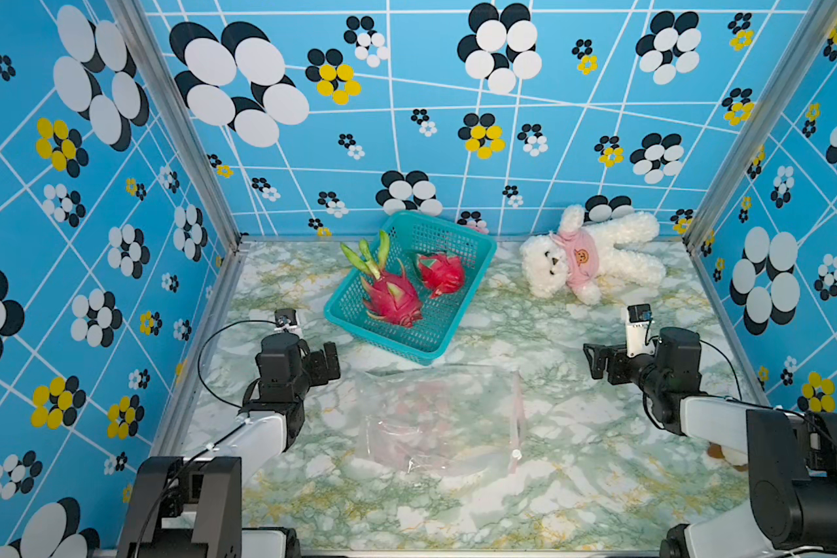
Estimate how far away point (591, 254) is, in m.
1.082
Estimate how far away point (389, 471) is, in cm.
86.6
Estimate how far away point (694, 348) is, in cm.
72.7
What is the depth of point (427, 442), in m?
0.899
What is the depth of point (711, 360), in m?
1.006
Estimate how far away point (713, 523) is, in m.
0.606
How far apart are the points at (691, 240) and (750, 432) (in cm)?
84.3
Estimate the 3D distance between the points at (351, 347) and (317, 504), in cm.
31.8
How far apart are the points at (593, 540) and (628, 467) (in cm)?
14.8
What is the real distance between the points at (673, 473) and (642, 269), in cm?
42.4
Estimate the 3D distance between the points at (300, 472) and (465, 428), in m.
0.313
